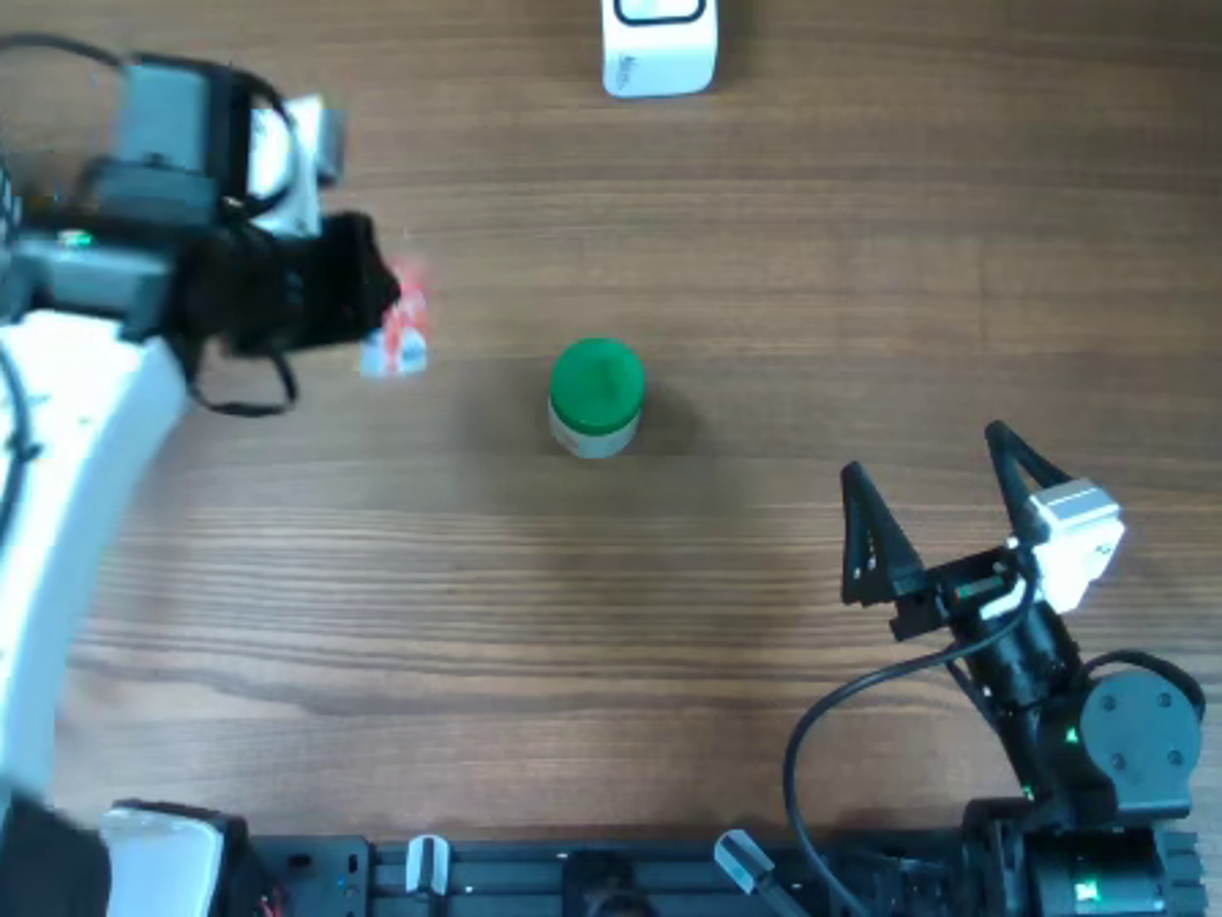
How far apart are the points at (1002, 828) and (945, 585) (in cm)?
13.0
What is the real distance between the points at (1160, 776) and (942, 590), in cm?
13.6
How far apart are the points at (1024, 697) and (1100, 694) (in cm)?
7.6
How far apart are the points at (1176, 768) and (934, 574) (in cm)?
14.6
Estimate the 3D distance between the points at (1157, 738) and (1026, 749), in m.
0.089
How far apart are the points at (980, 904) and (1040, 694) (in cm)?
14.1
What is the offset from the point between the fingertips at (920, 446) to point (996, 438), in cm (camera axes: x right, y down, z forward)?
4.8, -0.5, 0.8
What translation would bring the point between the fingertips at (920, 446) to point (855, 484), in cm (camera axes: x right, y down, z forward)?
-4.4, 2.1, -2.3
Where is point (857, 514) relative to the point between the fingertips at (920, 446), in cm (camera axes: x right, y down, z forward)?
-4.1, 3.9, -1.5
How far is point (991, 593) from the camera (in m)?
0.669
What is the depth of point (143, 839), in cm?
60.4
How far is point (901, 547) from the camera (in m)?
0.675
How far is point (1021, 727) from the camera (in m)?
0.663
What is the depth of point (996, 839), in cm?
66.5
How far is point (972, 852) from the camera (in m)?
0.699
